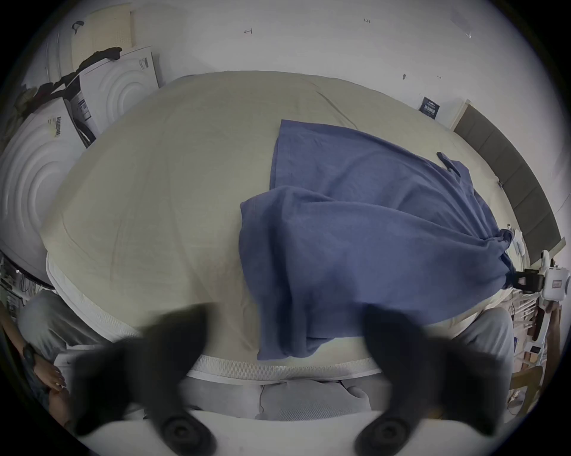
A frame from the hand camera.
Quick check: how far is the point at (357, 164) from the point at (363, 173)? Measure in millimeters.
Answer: 21 millimeters
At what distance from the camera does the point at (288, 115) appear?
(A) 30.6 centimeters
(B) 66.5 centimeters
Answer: (A)
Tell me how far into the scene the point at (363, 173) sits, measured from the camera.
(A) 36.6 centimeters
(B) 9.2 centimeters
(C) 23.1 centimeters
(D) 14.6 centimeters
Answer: (C)
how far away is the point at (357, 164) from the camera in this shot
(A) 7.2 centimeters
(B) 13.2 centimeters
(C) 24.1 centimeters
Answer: (C)
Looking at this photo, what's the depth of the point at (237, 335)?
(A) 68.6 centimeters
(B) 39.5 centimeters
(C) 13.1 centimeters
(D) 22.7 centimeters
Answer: (C)
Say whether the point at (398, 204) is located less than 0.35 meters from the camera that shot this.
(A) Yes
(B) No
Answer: (A)
